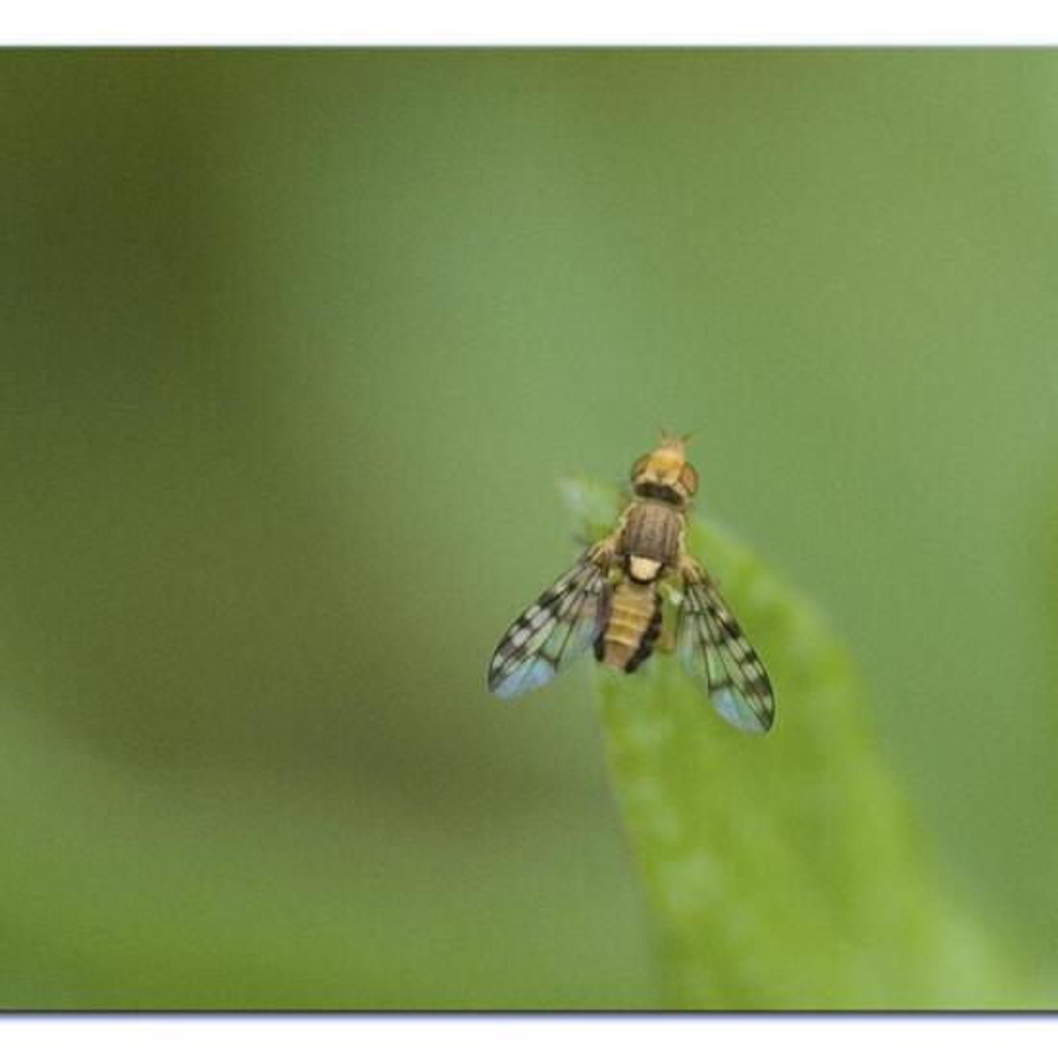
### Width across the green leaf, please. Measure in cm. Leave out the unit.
0.6

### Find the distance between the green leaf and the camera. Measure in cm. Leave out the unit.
4.8

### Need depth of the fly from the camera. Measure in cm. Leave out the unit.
4.8

